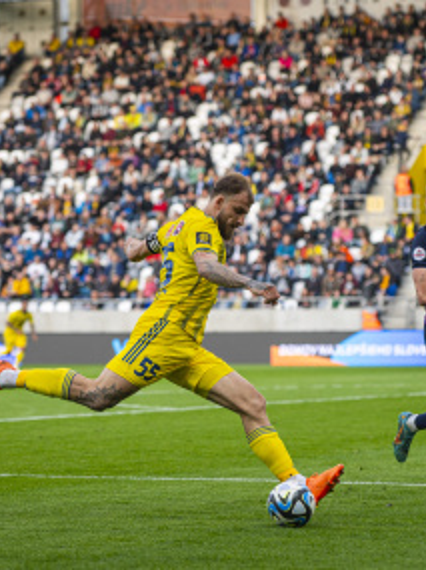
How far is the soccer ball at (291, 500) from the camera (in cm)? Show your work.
Opposite edges: (266, 503), (316, 503)
Real size ~ 30.7 cm
Apparent size = 316 - 266 = 50 px
Focal length ~ 1290 px
Distance = focal length * real size / apparent size = 1290 * 30.7 / 50 = 792.1 cm
